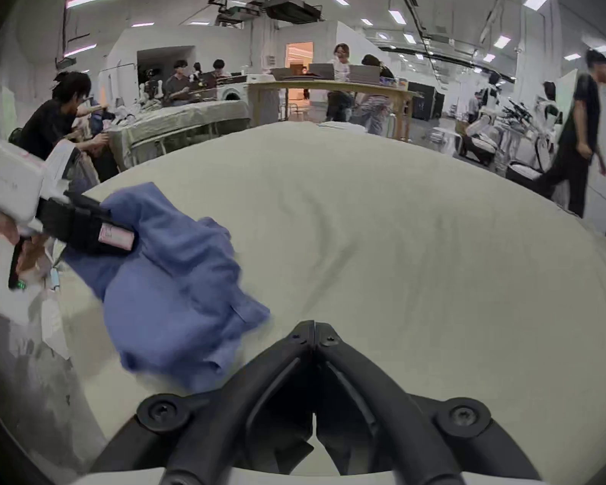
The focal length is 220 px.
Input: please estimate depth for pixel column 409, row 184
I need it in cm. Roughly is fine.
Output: About 46 cm from the camera.
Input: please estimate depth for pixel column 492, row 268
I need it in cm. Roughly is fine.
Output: About 25 cm from the camera.
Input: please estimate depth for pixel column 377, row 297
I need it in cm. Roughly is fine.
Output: About 23 cm from the camera.
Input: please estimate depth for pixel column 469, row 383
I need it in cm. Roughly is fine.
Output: About 14 cm from the camera.
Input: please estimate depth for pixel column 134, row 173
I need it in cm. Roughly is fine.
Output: About 53 cm from the camera.
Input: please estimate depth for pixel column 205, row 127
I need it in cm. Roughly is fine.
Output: About 153 cm from the camera.
